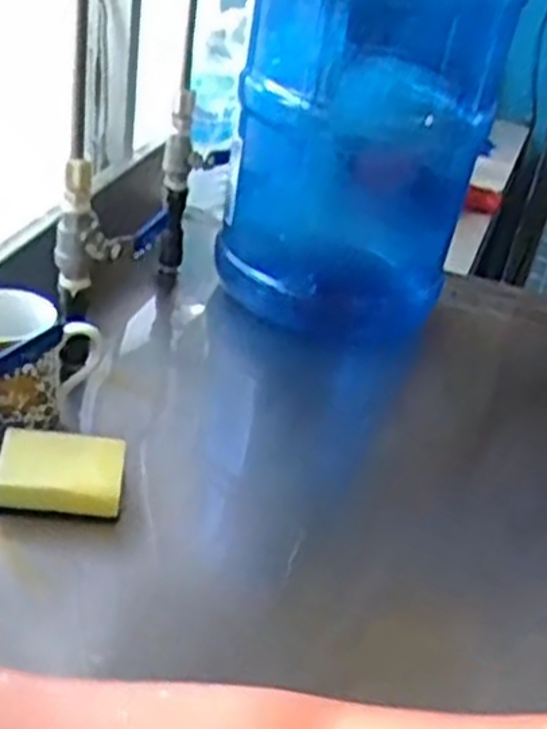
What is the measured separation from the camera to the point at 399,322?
3.528 ft

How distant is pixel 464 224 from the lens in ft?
4.965

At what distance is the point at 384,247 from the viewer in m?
1.190

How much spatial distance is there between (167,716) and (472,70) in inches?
31.74

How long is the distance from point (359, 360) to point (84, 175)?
35.8 cm

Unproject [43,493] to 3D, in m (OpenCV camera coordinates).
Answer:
(-0.178, 0.100, 0.699)

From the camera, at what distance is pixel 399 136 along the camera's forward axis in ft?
3.953

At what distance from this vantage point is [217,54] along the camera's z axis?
1.234 metres

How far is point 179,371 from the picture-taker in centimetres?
112.0

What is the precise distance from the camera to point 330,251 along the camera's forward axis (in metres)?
1.167

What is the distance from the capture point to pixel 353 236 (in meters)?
1.194

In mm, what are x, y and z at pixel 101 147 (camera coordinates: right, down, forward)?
(-206, -247, 1157)

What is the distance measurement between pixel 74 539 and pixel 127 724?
35.5cm

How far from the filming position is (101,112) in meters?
1.147

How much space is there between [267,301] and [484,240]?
0.627 meters

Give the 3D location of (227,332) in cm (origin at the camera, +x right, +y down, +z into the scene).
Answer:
(-5.2, -3.0, 103.3)

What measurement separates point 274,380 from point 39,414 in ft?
0.875
